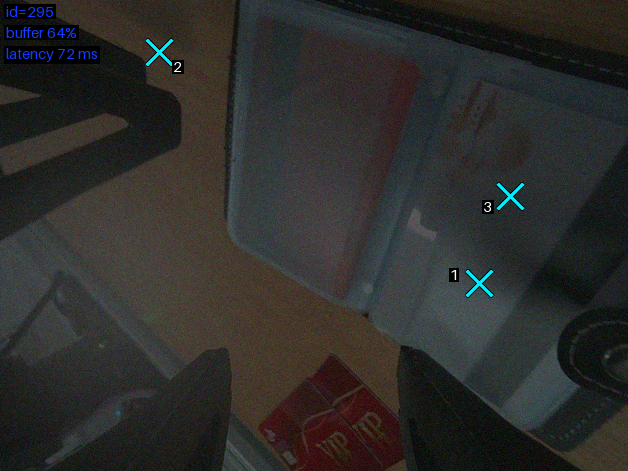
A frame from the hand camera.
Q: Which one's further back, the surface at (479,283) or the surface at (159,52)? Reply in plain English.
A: For the surface at (479,283) versus the surface at (159,52), the deeper object is the surface at (159,52).
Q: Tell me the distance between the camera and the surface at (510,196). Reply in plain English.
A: Seen from the camera, the surface at (510,196) lies at a depth of 3.7 inches.
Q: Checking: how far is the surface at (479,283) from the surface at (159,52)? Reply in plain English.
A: The actual distance between the surface at (479,283) and the surface at (159,52) is close to 6.6 inches.
